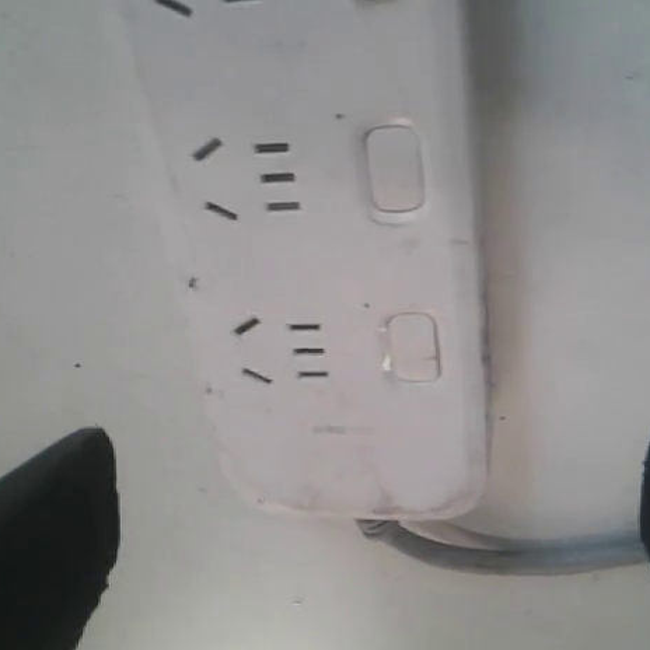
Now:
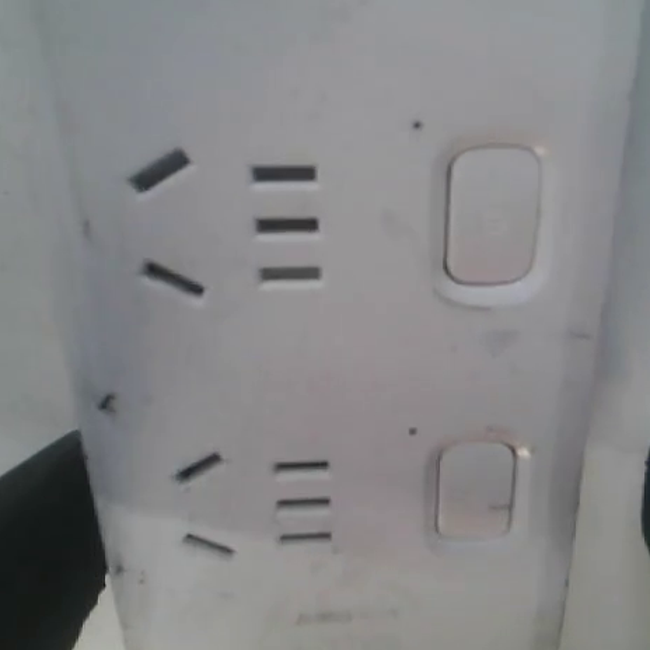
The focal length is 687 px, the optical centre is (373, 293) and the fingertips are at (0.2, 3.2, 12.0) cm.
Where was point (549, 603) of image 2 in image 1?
[474, 429]
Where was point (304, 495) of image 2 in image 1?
[309, 346]
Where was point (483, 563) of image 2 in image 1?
[426, 397]
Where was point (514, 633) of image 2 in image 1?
[454, 450]
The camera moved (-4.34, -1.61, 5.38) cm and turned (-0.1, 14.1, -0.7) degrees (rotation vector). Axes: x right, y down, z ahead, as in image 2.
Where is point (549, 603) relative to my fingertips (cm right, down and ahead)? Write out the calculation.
Match in image 1: (474, 429)
Lens distortion: small
With the camera's turn undone = (474, 429) rotated by (0.1, -14.1, 0.7) degrees = (302, 427)
Parallax in x = 302 - 549 = -247 px
Pixels from centre = 302 - 373 = -71 px
Depth = (focal length × move right - pixels from centre × move ahead) / parallax = (687 × (-4.34) - (-71) × 5.38) / (-247) = (-2981.58 - (-381.98)) / (-247) = -2599.6 / (-247) = 10.5 cm
Right of the camera = (x - centre x) × depth / focal length = (549 - 373) × 10.5 / 687 = 2.7 cm
Down from the camera = (y - centre y) × depth / focal length = (603 - 293) × 10.5 / 687 = 4.7 cm
From the fingertips = (right, down, depth) - fingertips = (2.7, 4.7, 10.5) - (0.2, 3.2, 12.0) = (2.5, 1.5, -1.5) cm
Between the fingers? maybe
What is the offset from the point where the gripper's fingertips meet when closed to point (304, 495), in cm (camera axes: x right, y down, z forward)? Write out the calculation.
Match in image 1: (309, 346)
Lens distortion: small
With the camera's turn undone = (309, 346) rotated by (0.1, -14.1, 0.7) degrees = (130, 346)
Parallax in x = 130 - 304 = -174 px
Pixels from centre = 130 - 373 = -243 px
Depth = (focal length × move right - pixels from centre × move ahead) / parallax = (687 × (-4.34) - (-243) × 5.38) / (-174) = (-2981.58 - (-1307.34)) / (-174) = -1674.24 / (-174) = 9.6 cm
Right of the camera = (x - centre x) × depth / focal length = (304 - 373) × 9.6 / 687 = -1.0 cm
Down from the camera = (y - centre y) × depth / focal length = (495 - 293) × 9.6 / 687 = 2.8 cm
From the fingertips = (right, down, depth) - fingertips = (-1.0, 2.8, 9.6) - (0.2, 3.2, 12.0) = (-1.2, -0.4, -2.4) cm
Between the fingers? maybe
